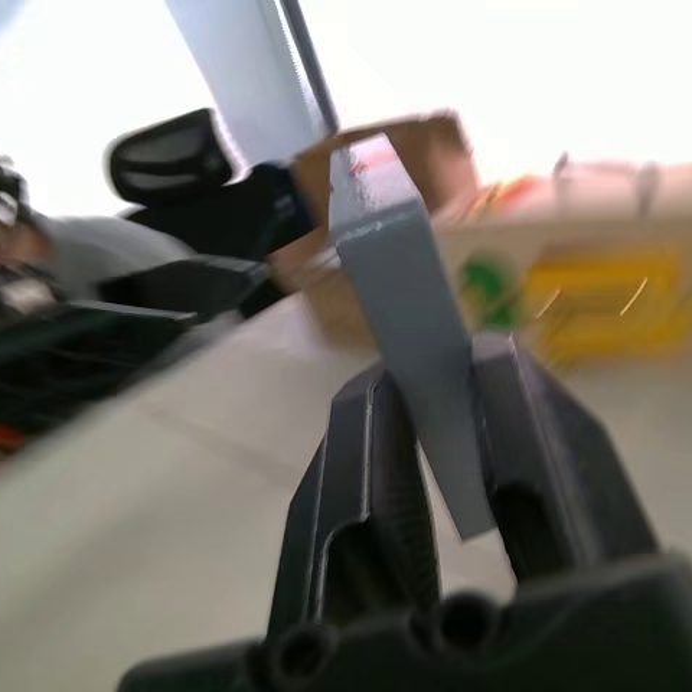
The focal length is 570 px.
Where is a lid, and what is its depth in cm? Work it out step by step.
Pixel: (400, 310)
Endpoints: (382, 352), (462, 320)
Span in pixels = √((462 - 382)² + (352 - 320)²) = 86 px
Real span ≈ 1.4 cm
Depth = focal length · real span / span in pixels = 570 · 1.4 / 86 = 9.3 cm
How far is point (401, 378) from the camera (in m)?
0.094
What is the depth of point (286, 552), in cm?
6.9
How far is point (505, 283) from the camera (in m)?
0.424
